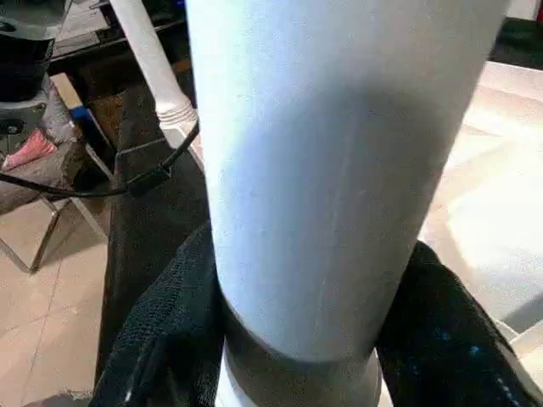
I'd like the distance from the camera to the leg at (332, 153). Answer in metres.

0.045

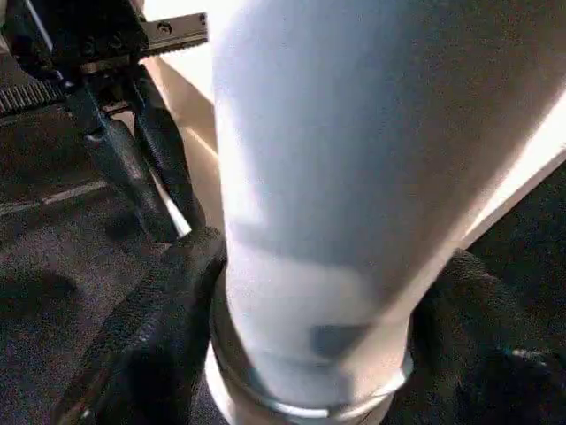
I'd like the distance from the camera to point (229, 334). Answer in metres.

0.079

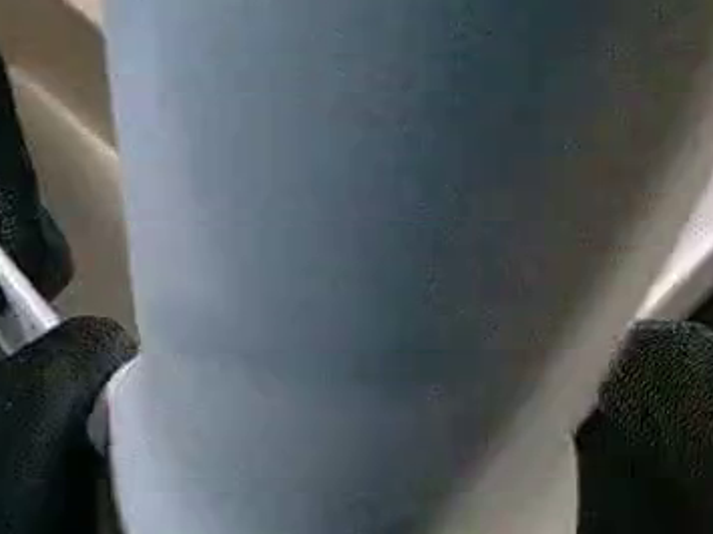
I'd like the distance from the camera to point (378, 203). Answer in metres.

0.047

